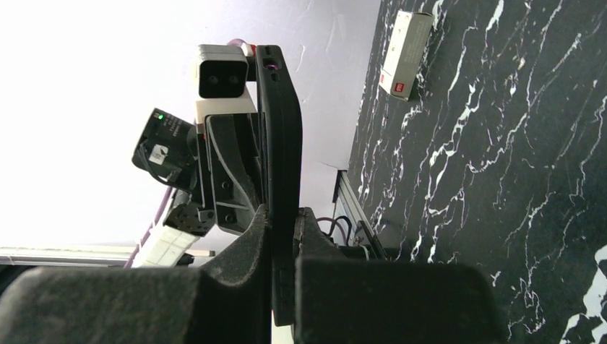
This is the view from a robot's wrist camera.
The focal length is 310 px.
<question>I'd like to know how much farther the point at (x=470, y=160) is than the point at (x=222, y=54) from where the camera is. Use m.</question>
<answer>Close to 0.047 m.</answer>
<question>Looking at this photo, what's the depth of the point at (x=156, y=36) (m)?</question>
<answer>0.653 m, roughly.</answer>
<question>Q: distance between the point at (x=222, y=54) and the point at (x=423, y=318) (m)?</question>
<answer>Straight line: 0.277 m.</answer>
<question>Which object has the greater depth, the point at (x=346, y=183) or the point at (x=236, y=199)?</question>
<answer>Probably the point at (x=346, y=183).</answer>
